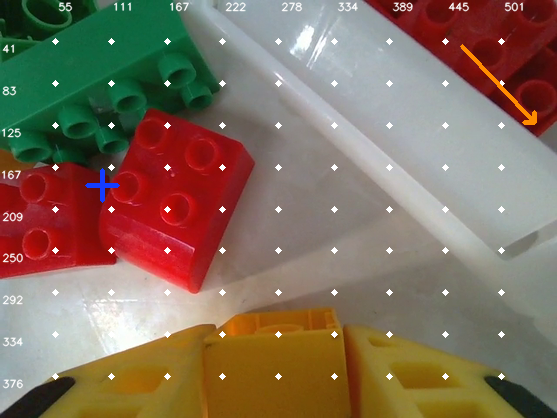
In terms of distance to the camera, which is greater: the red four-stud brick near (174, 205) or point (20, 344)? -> Point (20, 344)
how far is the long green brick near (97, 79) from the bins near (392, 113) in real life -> 0.075 meters
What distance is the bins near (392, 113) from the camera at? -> 0.071 meters
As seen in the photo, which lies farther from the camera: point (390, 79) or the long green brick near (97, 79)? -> The long green brick near (97, 79)
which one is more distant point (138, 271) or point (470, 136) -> Point (138, 271)
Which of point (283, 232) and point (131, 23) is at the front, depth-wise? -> Point (131, 23)
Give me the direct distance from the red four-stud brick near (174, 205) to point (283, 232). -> 0.035 meters
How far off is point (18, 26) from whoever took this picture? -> 0.101 meters
